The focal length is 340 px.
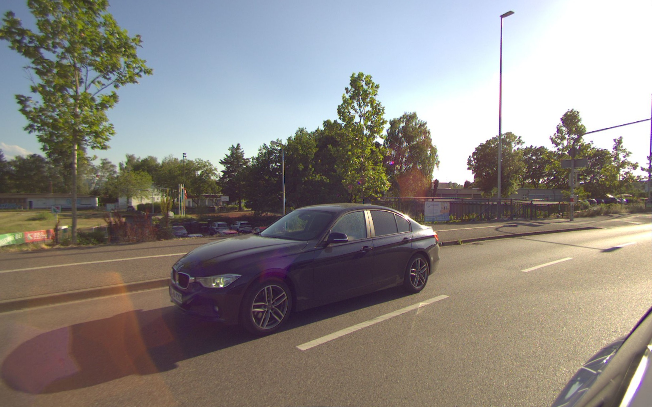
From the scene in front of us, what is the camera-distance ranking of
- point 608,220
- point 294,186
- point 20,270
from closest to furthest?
point 20,270 < point 608,220 < point 294,186

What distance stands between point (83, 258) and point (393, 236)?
642 centimetres

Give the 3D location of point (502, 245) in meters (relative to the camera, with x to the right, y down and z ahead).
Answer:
(5.70, 1.39, 10.64)

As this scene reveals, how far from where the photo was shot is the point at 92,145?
34.0 ft

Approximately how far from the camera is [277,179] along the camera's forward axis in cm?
5069

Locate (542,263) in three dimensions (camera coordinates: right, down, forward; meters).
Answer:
(5.13, 1.43, 7.85)

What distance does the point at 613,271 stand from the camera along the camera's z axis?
275 inches

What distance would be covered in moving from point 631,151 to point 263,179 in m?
40.6

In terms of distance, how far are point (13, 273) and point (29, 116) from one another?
521cm

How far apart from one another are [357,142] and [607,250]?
9.49m

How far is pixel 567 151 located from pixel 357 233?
31.4 m

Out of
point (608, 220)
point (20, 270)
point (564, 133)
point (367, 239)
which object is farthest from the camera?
point (564, 133)

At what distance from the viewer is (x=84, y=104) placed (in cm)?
899

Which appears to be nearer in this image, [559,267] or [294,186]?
[559,267]

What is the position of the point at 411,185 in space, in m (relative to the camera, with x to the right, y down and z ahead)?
(14.29, -2.11, 53.56)

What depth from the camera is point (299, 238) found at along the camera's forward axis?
4426 mm

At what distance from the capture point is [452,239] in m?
11.3

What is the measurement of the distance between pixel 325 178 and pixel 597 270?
3505 centimetres

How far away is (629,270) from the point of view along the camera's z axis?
23.3 ft

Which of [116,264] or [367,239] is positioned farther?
[116,264]

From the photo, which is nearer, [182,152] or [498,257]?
[498,257]

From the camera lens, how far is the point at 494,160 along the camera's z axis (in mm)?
62038

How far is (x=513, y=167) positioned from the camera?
64650mm
